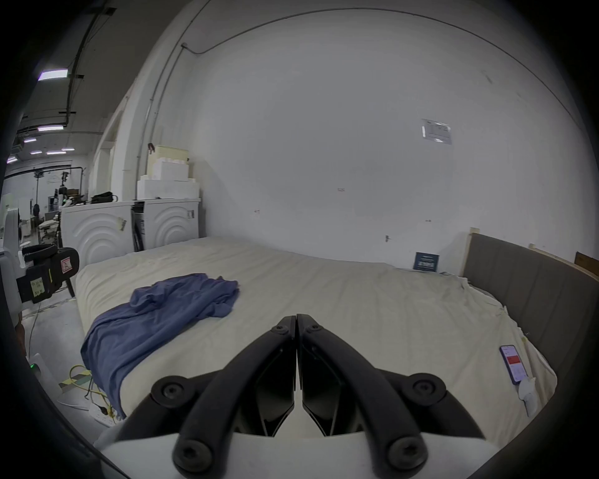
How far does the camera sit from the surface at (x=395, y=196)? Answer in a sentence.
The surface at (x=395, y=196) is at a depth of 1.016 m.
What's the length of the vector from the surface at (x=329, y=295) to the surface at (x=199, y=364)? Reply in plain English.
Straight-line distance, the surface at (x=329, y=295) to the surface at (x=199, y=364): 0.498 m.
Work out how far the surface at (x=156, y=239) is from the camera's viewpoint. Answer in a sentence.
Relative to the camera, the surface at (x=156, y=239) sits at a depth of 1.065 m.
